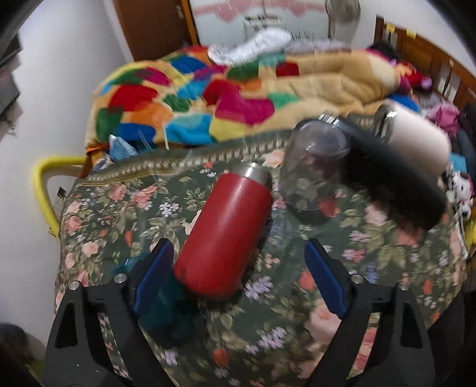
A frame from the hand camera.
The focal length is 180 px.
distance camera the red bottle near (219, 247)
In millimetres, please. 139
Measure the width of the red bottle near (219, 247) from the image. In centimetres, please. 5.6
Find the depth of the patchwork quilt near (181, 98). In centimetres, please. 54.6
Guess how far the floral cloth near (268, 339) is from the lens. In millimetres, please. 137
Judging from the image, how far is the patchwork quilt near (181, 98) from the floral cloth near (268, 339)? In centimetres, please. 66.0
